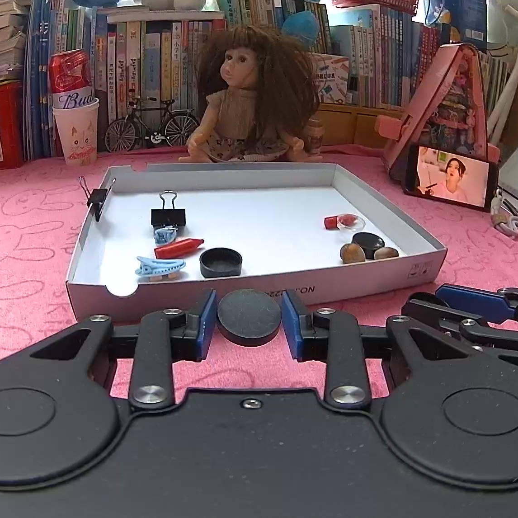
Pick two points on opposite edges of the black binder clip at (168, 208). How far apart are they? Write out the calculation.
Physical size ~ 3.2 cm
Endpoints: (151, 210), (184, 208)
Size in pixels = sqrt((184 - 151)**2 + (210 - 208)**2) = 33 px
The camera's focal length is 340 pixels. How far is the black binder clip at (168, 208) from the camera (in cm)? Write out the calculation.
Depth = focal length * physical size / size in pixels = 340 * 3.2 / 33 = 33.0 cm
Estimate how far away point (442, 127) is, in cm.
46.9
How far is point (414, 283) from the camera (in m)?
0.267
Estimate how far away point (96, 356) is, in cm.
7.4
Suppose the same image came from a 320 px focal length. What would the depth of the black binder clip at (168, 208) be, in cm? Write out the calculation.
Depth = focal length * physical size / size in pixels = 320 * 3.2 / 33 = 31.0 cm
